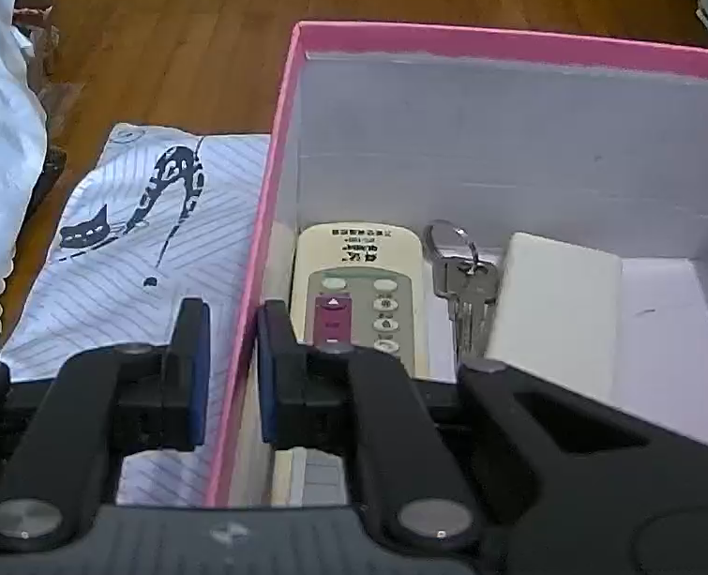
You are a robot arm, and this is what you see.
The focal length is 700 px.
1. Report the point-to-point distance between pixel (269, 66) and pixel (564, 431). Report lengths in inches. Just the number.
57
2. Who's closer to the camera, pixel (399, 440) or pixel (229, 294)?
pixel (399, 440)
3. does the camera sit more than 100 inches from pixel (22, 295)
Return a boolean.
false
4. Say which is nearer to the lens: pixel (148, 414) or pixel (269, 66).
pixel (148, 414)
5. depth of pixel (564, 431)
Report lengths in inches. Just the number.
3
